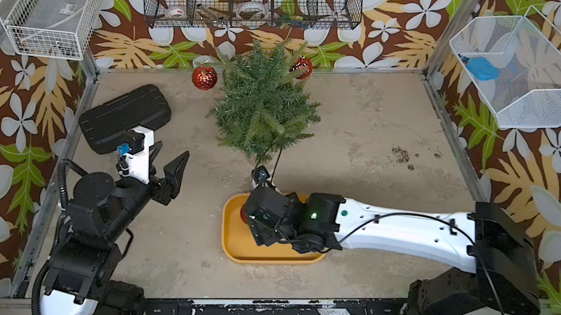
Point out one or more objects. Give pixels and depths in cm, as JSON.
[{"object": "white mesh basket", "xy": [541, 82], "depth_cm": 79.5}, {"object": "small green christmas tree", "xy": [261, 107], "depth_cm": 77.3}, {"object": "white wire basket", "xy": [50, 11], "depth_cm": 87.2}, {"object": "blue object in basket", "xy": [483, 69], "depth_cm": 87.0}, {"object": "white tape roll", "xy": [251, 9], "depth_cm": 100.2}]
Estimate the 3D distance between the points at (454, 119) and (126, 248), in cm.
105.9
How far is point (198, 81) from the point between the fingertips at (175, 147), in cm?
15.7
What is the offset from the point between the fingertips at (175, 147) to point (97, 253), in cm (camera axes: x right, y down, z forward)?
-7.9, 13.3, -17.6
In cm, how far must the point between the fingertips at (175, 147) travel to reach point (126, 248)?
34.7
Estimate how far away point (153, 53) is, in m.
1.219
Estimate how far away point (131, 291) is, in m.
0.678
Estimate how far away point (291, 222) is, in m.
0.593
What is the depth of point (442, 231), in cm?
46.1
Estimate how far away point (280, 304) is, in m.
0.784
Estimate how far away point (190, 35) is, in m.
1.164
